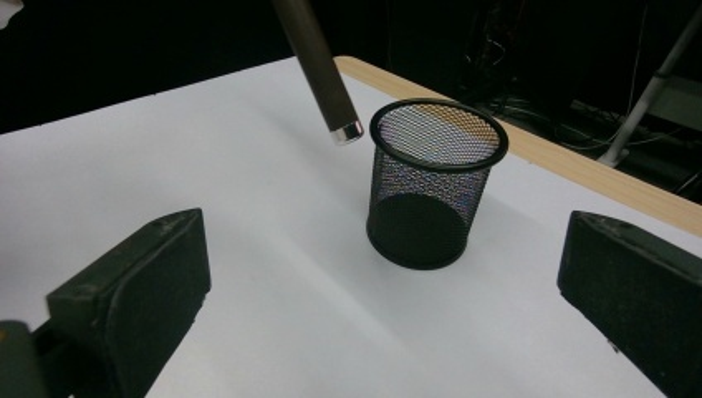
### What is the position of the cup expressed in the camera frame? Axes: x forward, y right, z down. Answer in centimeters.
(21.9, 5.1, -0.7)

### Find the handle in the camera frame (x forward, y right, z down) and report its coordinates in centimeters.
(19.5, -1.6, -6.9)

